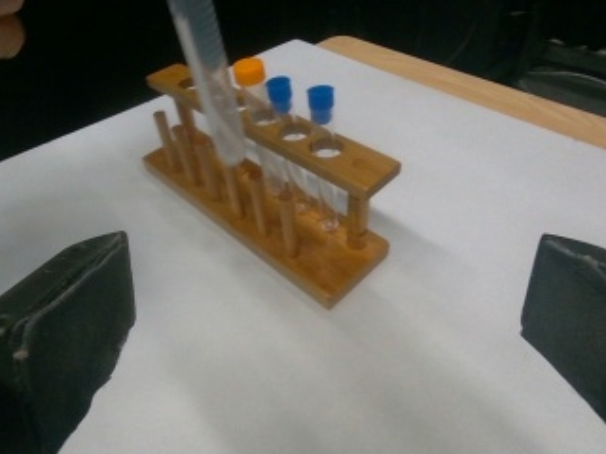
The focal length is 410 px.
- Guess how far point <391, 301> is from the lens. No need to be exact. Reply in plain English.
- It's about 11 in away.
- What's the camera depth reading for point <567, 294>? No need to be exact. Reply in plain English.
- About 3 in.
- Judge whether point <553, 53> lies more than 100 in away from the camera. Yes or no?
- No.
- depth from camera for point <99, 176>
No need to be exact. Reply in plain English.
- 16 in from the camera.
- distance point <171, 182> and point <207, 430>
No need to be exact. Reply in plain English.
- roughly 9 in
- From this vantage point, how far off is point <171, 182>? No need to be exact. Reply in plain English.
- 14 in, roughly.
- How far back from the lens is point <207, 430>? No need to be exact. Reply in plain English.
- The depth is 9 in.
